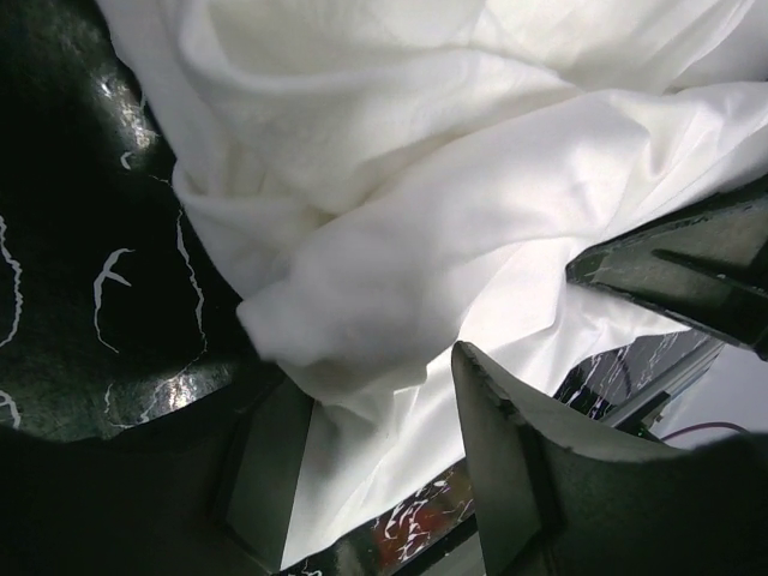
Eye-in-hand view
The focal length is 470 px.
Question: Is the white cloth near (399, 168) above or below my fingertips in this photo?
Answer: above

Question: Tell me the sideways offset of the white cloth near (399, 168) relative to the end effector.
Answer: 0.2 inches right

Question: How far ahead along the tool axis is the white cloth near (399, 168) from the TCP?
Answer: about 0.8 inches

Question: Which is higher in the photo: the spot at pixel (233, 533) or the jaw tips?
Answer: the jaw tips

